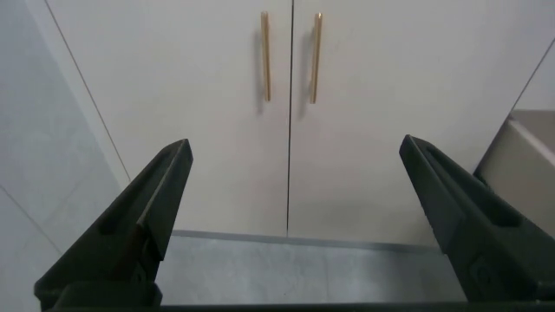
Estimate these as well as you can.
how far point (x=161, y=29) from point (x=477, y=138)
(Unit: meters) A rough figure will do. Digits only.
0.60
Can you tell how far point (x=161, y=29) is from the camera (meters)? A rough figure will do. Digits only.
0.45
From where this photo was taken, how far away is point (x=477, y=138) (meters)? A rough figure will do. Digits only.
0.53
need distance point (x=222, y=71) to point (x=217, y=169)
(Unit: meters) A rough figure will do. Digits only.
0.23
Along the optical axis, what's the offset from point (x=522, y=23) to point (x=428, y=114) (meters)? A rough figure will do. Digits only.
0.11
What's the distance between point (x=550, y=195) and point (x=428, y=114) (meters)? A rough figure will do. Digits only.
0.21
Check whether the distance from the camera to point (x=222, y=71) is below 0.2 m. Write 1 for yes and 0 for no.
0
